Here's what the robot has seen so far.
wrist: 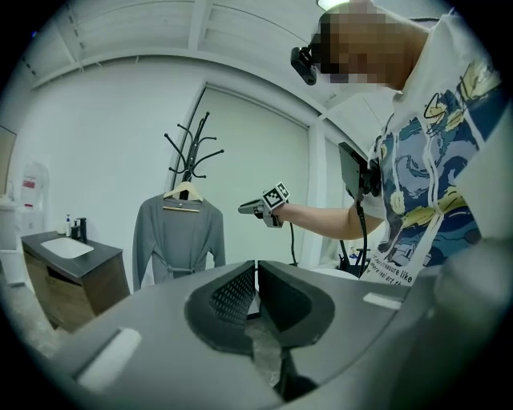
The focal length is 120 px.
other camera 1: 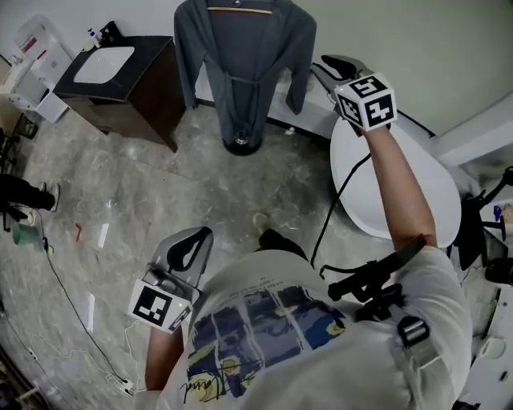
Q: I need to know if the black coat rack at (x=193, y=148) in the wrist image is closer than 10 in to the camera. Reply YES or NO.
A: NO
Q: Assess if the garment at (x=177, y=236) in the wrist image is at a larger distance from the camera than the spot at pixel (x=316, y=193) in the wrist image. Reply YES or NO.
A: NO
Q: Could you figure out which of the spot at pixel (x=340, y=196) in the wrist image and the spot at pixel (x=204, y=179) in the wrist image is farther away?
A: the spot at pixel (x=340, y=196) in the wrist image
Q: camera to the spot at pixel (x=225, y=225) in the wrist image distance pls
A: 42.8 in
